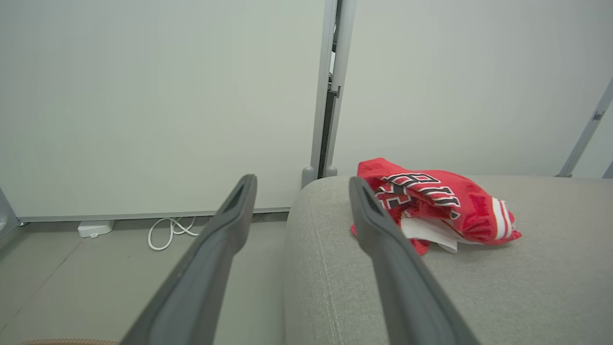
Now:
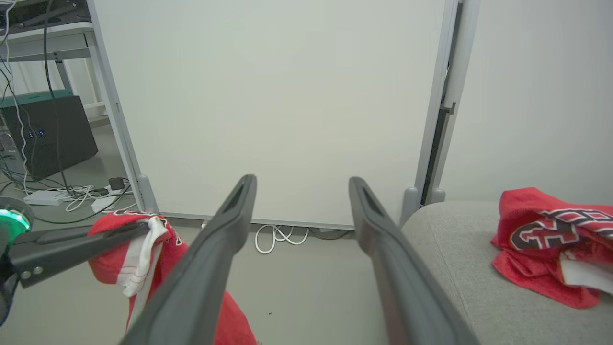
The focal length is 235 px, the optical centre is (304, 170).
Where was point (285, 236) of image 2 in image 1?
[185, 229]
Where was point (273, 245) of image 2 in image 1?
[170, 239]
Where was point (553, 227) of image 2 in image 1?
[391, 190]
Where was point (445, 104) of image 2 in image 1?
[332, 88]
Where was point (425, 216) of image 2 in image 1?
[308, 192]
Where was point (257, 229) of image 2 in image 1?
[152, 225]
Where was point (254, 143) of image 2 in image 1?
[133, 127]
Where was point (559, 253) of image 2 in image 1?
[400, 213]
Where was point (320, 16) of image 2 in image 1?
out of view
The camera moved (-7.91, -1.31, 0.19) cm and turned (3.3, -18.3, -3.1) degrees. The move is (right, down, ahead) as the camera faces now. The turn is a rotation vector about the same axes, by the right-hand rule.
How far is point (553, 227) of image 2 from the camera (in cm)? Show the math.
In image 1: (391, 190)
Lens distortion: too large to triangulate
Estimated depth ≈ 23.8 cm
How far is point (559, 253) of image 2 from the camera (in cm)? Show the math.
In image 1: (400, 213)
Lens distortion: too large to triangulate
Estimated depth ≈ 25.3 cm
